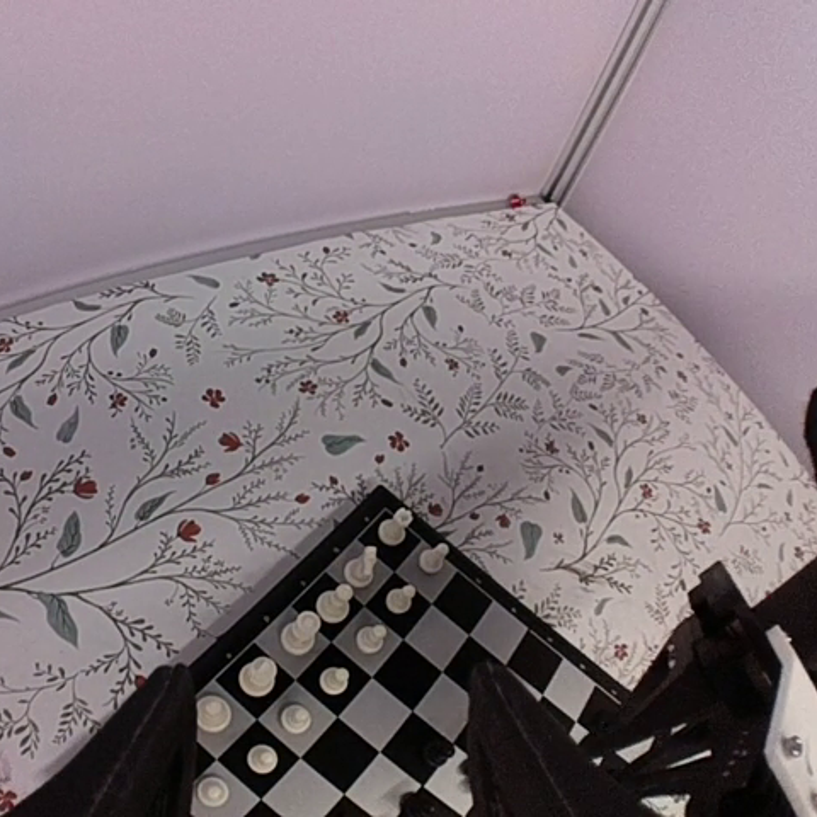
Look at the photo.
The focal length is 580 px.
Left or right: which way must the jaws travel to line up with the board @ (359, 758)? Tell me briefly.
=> Right.
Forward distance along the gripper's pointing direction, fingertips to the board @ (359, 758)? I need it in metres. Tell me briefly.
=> Still 0.103 m.
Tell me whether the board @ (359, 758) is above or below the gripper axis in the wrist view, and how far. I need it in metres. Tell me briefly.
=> About 0.208 m down.
